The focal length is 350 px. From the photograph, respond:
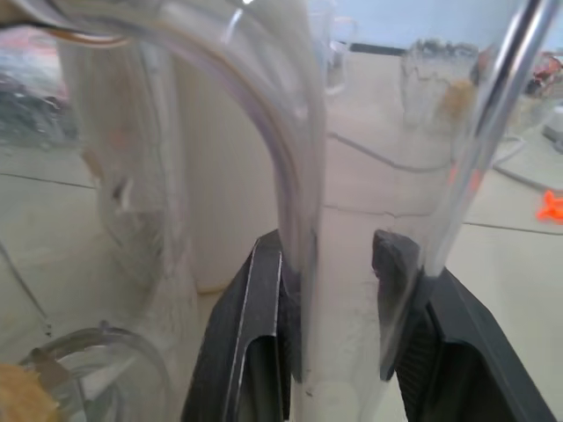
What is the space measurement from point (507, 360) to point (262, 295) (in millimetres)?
44

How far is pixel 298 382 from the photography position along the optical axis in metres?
0.077

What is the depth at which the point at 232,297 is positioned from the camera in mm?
66

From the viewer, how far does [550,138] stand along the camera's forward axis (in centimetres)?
37.0

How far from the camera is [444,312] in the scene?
0.210 feet

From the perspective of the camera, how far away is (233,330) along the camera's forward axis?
0.060 meters

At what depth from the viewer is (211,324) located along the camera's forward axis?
0.205 ft

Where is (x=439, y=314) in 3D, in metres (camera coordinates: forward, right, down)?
(0.064, 0.030, 0.019)

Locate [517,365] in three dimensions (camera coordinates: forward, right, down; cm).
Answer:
(5.9, 4.1, 2.7)

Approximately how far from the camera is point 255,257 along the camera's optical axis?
0.072 metres

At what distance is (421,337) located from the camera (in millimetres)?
65

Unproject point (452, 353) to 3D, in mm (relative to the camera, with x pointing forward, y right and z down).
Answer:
(60, 30, 25)

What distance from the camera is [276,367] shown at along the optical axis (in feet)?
0.211
